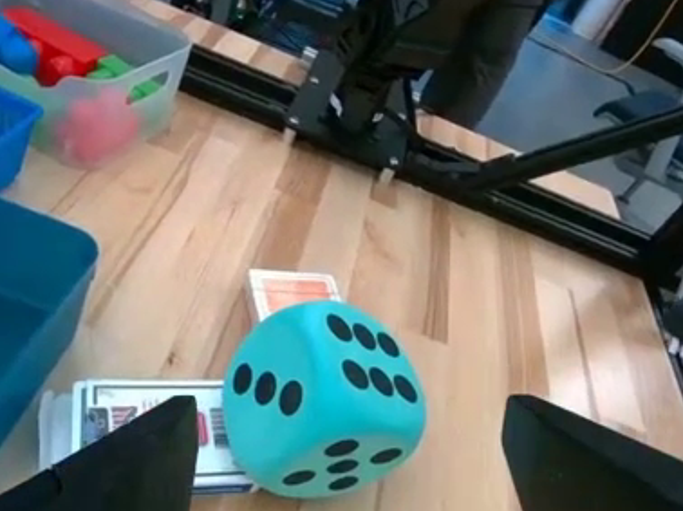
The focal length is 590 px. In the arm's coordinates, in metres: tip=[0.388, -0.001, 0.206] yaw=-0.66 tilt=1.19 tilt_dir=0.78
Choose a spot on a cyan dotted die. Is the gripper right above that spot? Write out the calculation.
Cyan dotted die: at (322, 387)
Where the gripper would land: below the image
Gap right in the image ≈ 0.032 m
Gap up in the image ≈ 0.110 m
Image right, in the arm's axes = (cos(yaw), sin(yaw)) = (cos(-0.66), sin(-0.66)) = (0.790, -0.613)
Image up, in the arm's axes = (-sin(yaw), cos(yaw)) = (0.613, 0.790)
Move = gap right × image right + gap up × image up = 0.032 × (0.790, -0.613) + 0.110 × (0.613, 0.790) = (0.093, 0.067) m
New position = tip + move = (0.388, -0.001) + (0.093, 0.067) = (0.481, 0.066) m
Length of the move = √(0.093² + 0.067²) = 0.115 m
Lined up (within 0.02 m)? 0.115 ≥ 0.02, so no
